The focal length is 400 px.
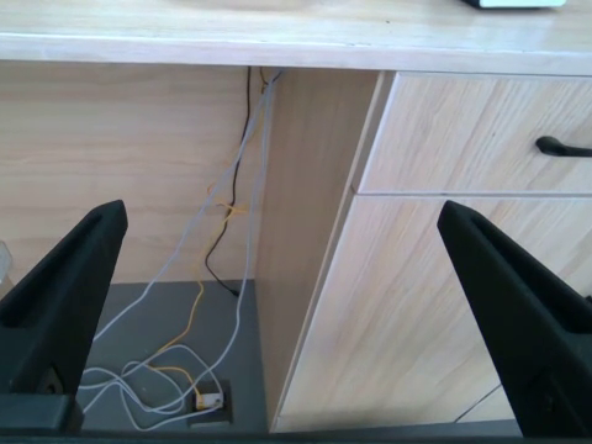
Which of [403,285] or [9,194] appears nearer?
[403,285]

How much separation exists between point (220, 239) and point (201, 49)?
0.852 m

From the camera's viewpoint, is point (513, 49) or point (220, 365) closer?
point (513, 49)

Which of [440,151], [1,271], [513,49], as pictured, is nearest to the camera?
[513,49]

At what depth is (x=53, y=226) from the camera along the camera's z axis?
39.83 inches

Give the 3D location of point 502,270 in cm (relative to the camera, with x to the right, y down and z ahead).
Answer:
(5.1, 1.2, 10.7)

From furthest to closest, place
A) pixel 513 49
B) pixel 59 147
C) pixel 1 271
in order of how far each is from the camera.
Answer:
pixel 1 271 > pixel 59 147 > pixel 513 49

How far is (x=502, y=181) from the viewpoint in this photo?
1.555 ft

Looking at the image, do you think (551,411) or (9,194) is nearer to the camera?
(551,411)

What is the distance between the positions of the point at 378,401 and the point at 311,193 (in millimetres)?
517

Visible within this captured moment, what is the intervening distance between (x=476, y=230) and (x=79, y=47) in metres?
0.297

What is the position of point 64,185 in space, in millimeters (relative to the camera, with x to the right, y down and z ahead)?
(-552, -85, 921)

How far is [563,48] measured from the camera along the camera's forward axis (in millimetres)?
359

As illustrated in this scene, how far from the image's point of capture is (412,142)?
408 mm

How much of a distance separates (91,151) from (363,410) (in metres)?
0.816

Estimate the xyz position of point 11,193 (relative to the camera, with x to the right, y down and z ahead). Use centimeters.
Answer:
(-68.2, -6.9, 91.2)

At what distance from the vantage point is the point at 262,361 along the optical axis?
1.100 metres

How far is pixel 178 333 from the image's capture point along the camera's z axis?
1.112 metres

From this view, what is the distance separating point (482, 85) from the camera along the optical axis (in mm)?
370

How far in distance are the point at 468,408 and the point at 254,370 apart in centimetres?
51.7

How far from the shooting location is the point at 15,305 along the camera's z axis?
7.8 cm

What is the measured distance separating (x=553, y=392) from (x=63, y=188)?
3.426 ft

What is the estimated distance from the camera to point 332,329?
61.8 centimetres
